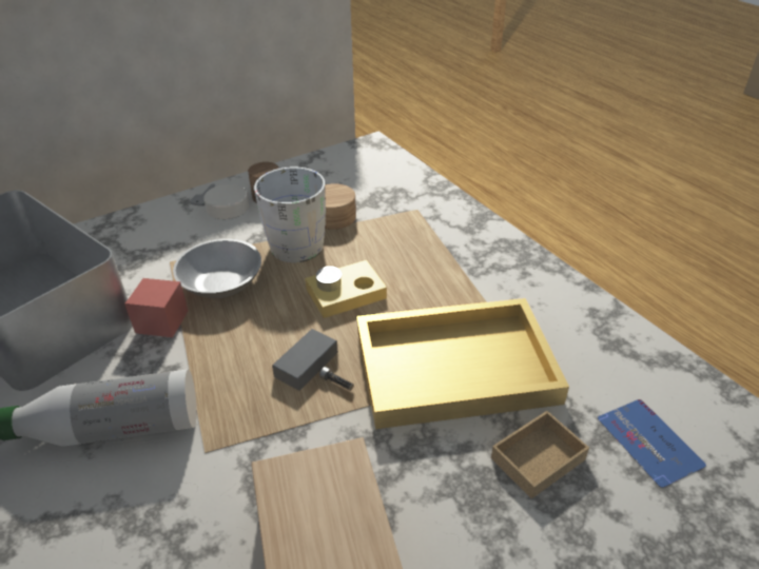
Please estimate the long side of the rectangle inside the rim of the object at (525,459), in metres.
0.064
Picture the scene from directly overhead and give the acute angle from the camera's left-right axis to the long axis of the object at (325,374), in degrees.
34
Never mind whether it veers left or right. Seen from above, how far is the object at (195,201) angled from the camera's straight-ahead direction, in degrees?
17
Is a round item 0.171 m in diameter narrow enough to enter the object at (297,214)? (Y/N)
N.
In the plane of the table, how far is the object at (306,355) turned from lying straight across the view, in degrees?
56
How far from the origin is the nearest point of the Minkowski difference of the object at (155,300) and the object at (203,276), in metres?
0.006
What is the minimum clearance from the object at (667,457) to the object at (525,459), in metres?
0.040
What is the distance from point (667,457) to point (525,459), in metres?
0.129
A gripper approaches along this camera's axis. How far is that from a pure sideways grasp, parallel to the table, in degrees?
40
